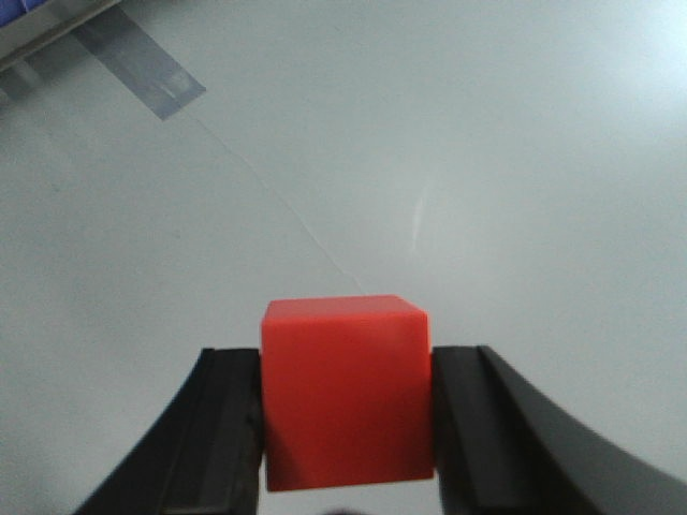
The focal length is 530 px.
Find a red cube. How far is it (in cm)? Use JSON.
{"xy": [347, 364], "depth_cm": 9.8}
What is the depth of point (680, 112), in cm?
127.7
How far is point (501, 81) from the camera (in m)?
1.294
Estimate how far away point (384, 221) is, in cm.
111.9
